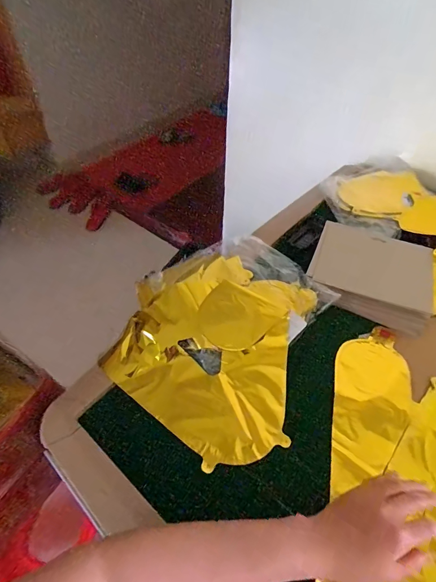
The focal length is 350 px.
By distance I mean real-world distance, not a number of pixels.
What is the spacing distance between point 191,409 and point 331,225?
0.431m

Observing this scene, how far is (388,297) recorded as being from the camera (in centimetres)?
57.7

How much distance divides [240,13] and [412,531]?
111.7cm

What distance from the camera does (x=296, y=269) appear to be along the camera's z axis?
0.623m

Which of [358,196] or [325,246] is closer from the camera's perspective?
[325,246]

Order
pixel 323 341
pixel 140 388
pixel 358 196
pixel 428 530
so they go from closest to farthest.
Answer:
pixel 428 530 → pixel 140 388 → pixel 323 341 → pixel 358 196

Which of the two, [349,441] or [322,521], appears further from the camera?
[349,441]

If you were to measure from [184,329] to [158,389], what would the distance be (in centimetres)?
9.5

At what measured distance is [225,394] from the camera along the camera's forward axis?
19.49 inches

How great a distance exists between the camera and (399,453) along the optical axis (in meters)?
0.454

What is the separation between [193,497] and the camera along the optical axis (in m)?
0.424

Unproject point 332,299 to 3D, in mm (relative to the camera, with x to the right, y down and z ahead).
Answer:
(189, 13, 569)

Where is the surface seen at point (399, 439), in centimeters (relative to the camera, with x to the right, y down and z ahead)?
(24.3, 20.0, 46.4)

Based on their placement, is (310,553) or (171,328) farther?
(171,328)

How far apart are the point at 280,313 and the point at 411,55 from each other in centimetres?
71.3

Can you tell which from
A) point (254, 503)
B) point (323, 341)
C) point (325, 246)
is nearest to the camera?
point (254, 503)

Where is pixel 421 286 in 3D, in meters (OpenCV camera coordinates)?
(0.345, -0.008, 0.586)

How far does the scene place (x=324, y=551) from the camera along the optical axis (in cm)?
34.2

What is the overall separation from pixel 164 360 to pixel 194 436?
0.118 meters

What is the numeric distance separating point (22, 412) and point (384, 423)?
0.503 metres

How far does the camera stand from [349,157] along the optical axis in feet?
3.107

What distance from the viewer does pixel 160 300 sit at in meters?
0.549

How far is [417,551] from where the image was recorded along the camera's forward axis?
33.3 centimetres
